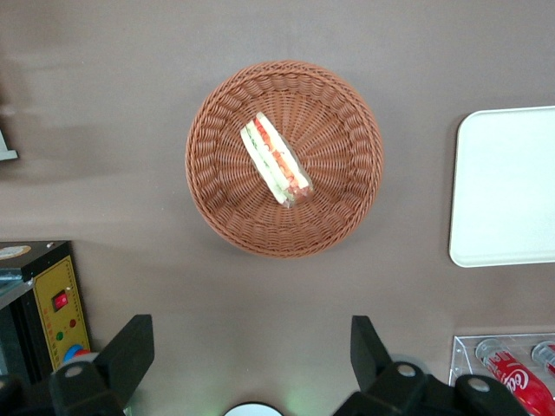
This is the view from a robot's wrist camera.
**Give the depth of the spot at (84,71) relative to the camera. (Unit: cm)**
52

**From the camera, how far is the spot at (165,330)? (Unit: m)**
0.64

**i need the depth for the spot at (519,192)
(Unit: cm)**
56

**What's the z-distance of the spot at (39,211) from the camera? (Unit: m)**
0.58

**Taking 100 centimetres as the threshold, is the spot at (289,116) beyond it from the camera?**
no

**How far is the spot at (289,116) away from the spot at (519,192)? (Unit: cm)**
41

